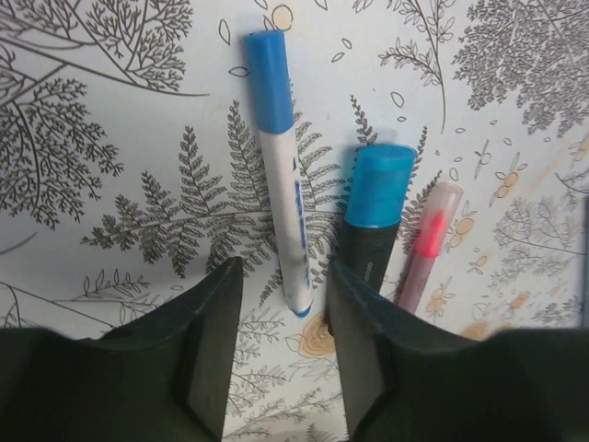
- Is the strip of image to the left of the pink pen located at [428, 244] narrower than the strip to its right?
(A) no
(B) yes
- (A)
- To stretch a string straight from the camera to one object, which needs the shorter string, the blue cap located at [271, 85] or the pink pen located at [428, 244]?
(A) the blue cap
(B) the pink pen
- (A)
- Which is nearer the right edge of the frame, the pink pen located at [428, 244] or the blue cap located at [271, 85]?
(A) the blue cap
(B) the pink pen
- (B)
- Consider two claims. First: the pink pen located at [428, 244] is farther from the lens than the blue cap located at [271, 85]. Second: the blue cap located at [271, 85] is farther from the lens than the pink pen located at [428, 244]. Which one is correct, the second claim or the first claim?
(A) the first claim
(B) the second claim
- (A)
